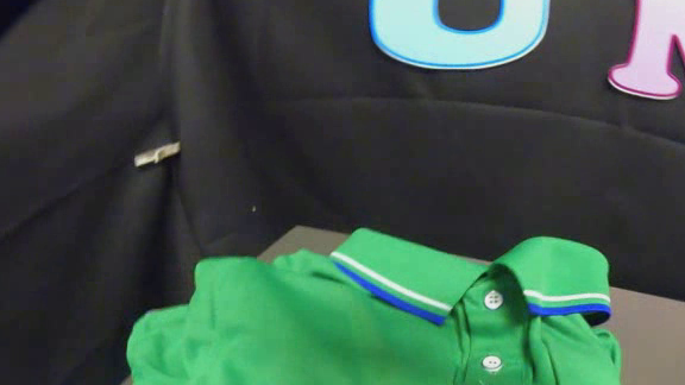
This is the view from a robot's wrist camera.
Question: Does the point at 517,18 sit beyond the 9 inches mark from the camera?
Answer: yes

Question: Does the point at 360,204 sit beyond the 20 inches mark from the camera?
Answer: yes

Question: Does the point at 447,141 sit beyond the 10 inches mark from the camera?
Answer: yes

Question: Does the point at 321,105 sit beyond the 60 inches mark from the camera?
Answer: no

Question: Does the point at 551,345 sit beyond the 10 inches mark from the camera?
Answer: no

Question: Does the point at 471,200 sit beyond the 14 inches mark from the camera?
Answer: yes

